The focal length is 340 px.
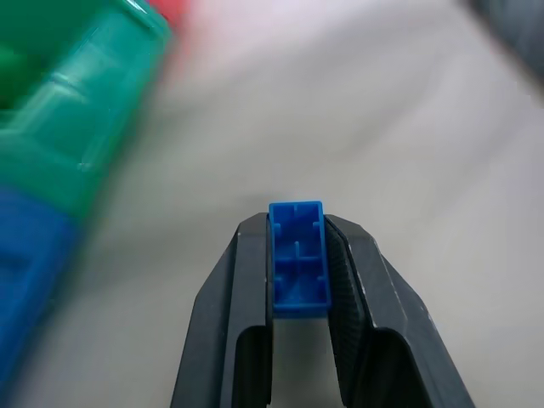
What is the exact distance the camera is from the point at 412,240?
11.7 cm

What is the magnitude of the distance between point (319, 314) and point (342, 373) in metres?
0.01

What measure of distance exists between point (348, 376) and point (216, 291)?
31 mm

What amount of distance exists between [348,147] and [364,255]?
0.297ft

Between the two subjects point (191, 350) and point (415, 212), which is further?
point (415, 212)

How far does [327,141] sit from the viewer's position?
6.14 inches

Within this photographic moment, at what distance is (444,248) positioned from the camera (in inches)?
4.52

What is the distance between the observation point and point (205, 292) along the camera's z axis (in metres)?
0.07

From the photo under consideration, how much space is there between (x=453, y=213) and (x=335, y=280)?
7.3 cm

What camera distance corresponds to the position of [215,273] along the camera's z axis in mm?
68

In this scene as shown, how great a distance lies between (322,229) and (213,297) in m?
0.04

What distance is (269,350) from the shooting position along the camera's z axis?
0.204 feet

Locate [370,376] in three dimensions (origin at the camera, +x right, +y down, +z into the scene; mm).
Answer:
(19, 33, 63)

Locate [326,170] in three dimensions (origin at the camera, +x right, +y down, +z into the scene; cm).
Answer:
(2.3, -1.5, 14.3)

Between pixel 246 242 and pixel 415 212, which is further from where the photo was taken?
pixel 415 212

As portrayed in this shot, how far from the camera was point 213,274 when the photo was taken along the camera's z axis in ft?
0.23

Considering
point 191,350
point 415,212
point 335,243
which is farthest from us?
point 415,212

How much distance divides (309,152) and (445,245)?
0.223ft

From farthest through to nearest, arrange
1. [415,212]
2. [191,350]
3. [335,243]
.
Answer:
[415,212] → [335,243] → [191,350]

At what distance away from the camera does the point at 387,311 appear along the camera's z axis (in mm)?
60

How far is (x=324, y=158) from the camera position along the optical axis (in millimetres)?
149

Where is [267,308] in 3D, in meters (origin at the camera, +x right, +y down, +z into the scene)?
(-0.001, 0.019, 0.062)
